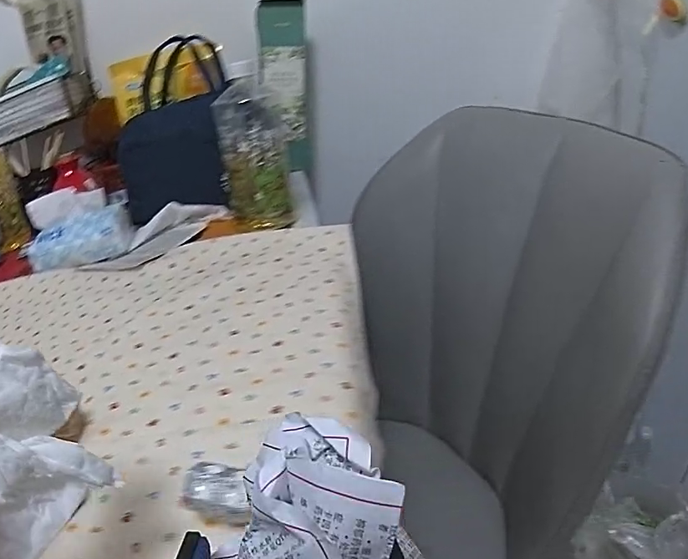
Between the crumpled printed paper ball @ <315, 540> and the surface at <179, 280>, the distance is 501 millimeters.
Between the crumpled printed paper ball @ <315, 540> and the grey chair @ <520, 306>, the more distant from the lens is the grey chair.
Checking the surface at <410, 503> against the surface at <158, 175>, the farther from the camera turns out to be the surface at <158, 175>.
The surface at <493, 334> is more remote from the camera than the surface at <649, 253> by 226 millimeters.
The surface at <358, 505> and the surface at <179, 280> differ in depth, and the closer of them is the surface at <358, 505>.
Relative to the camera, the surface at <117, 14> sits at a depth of 898 millimeters.
